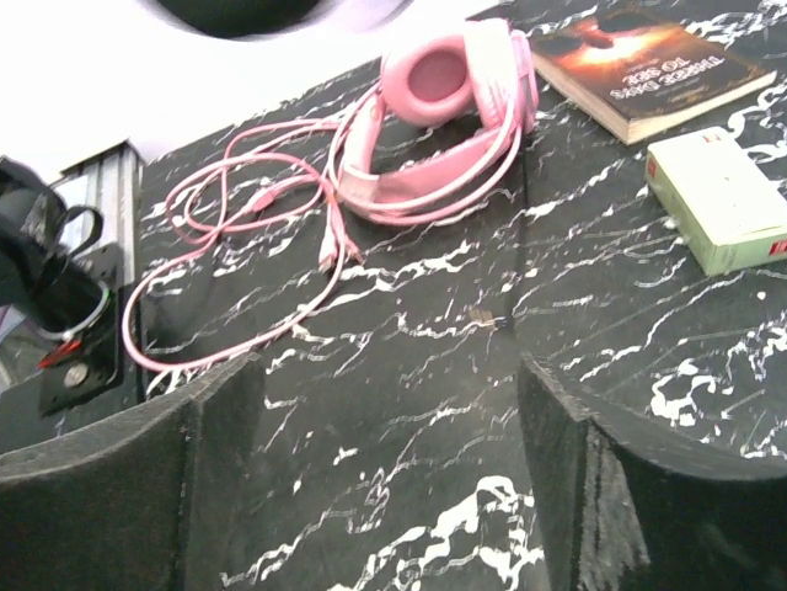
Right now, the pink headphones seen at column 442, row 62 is 42.9cm from the gripper tips.
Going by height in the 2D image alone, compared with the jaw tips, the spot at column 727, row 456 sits lower.
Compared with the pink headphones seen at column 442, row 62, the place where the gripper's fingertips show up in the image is lower.
